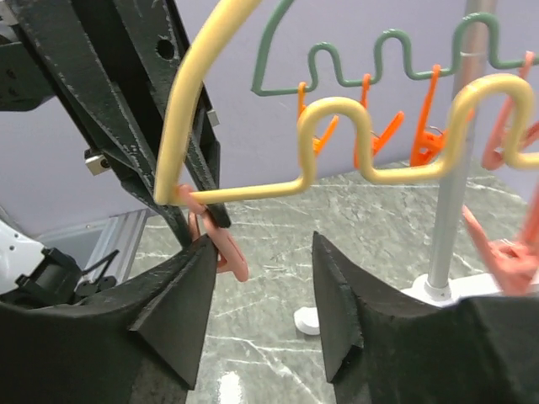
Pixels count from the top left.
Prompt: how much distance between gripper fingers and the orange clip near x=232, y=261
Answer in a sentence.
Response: From the fingertips, the distance to the orange clip near x=232, y=261 comes to 0.8 inches.

